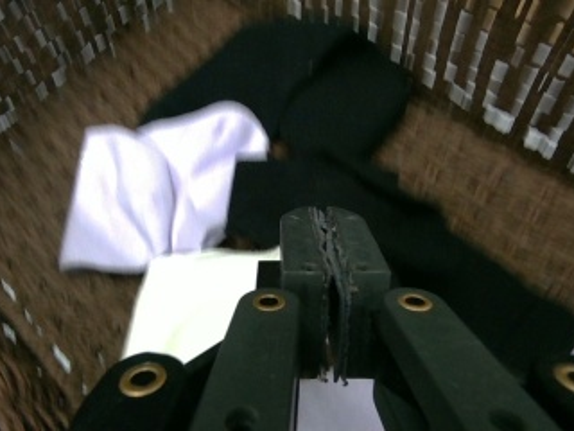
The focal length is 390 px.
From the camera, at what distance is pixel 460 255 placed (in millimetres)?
171

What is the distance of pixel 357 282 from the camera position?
0.255ft

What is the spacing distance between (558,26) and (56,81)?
286 mm

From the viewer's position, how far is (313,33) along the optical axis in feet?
0.693

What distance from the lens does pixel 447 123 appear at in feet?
0.709

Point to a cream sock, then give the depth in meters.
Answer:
[194,300], 0.173 meters

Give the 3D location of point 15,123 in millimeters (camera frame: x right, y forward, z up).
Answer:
(-179, 255, 61)

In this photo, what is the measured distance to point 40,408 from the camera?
0.166 metres

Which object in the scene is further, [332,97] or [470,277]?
[332,97]

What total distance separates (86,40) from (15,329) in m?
0.189

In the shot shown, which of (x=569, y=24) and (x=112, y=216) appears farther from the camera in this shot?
(x=112, y=216)

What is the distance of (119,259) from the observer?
0.193 meters

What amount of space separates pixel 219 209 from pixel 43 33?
0.165 metres

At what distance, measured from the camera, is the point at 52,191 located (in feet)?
0.745

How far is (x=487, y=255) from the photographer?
0.170 meters

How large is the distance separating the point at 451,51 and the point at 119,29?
0.224 metres

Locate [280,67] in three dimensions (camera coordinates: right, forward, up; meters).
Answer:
(-0.003, 0.216, 0.082)
